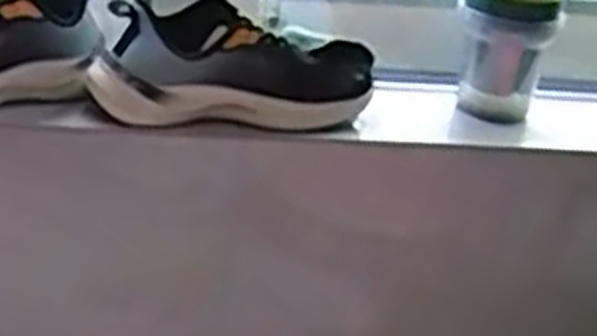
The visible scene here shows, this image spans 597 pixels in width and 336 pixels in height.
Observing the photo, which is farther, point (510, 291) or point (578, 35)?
point (578, 35)

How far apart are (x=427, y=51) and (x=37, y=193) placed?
609 millimetres

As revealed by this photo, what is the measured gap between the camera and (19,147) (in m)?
1.497

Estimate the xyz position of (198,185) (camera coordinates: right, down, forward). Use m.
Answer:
(-0.143, 0.025, 1.501)

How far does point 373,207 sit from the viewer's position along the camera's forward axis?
54.17 inches

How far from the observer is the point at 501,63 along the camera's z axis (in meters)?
1.124

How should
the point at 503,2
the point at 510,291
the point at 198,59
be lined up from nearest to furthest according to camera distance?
the point at 198,59 < the point at 503,2 < the point at 510,291

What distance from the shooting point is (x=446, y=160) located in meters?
1.280

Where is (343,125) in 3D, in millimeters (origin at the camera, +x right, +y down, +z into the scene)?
(44, -42, 1052)

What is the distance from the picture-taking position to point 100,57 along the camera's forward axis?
99.2cm

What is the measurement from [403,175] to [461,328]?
21.0 centimetres

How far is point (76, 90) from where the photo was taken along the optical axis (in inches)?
39.33

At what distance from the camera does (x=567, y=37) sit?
1.412m

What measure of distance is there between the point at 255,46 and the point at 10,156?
2.106 feet

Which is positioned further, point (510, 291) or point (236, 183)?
point (236, 183)

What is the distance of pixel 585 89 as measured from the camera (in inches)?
50.74

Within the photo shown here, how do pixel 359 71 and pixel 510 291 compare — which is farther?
pixel 510 291

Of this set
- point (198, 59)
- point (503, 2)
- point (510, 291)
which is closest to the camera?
point (198, 59)

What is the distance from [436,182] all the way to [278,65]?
0.373 meters

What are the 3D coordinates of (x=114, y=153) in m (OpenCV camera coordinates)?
(-0.264, -0.020, 1.510)

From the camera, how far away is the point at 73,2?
1.002 m

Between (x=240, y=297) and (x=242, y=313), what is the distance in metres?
0.025

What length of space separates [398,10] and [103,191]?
0.485 metres
